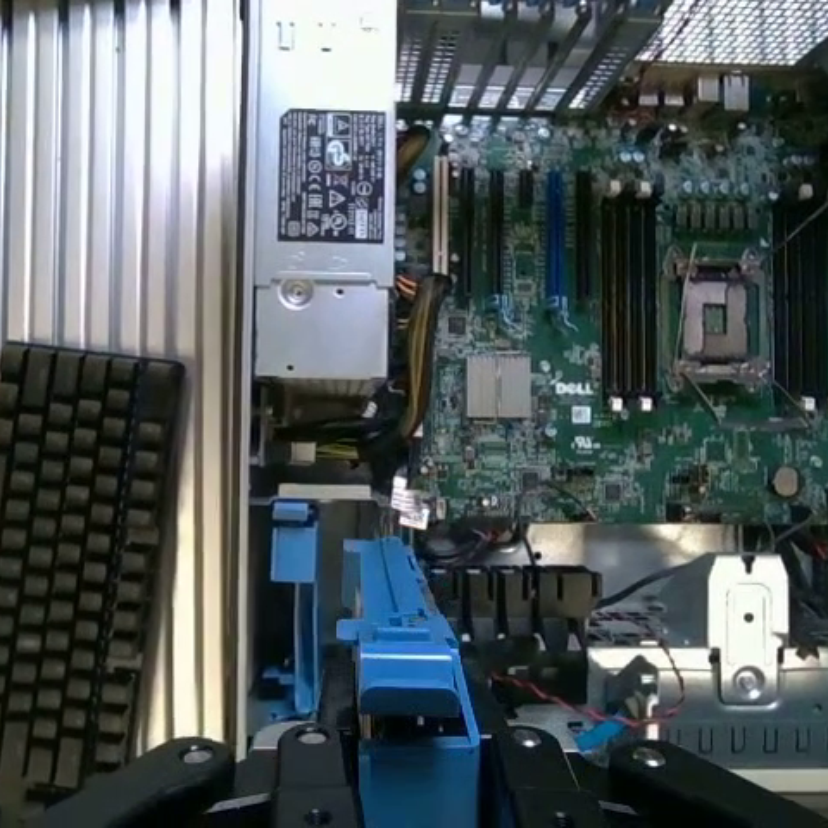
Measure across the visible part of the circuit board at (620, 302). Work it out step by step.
Real span ≈ 28.3 cm
Endpoints: (620, 123), (620, 521)
Span in pixels = 521 − 123 = 398 px
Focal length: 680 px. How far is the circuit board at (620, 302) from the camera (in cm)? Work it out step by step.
Distance from the camera = focal length × real span / span in pixels = 680 × 28.3 / 398 = 48.4 cm
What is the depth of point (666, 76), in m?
0.460
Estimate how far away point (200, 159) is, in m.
0.493
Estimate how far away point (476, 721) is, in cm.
10.7
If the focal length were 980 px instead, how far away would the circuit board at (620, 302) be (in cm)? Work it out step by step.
Distance from the camera = focal length × real span / span in pixels = 980 × 28.3 / 398 = 69.7 cm
